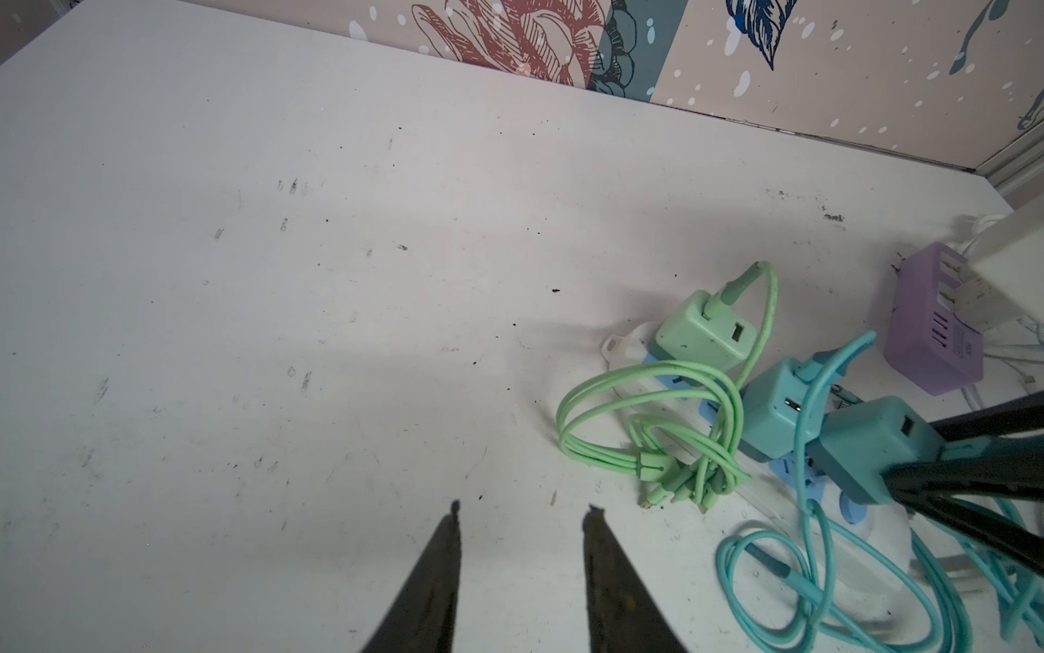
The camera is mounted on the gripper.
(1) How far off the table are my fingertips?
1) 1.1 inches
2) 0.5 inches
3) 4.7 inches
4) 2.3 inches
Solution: 3
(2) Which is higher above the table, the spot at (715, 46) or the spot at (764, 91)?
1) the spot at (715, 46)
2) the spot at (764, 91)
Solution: 1
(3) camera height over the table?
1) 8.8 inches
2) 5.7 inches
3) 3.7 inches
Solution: 1
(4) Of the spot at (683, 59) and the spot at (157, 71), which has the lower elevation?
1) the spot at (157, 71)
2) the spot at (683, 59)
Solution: 1
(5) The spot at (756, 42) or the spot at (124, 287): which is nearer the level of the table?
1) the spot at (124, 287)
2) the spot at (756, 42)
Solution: 1
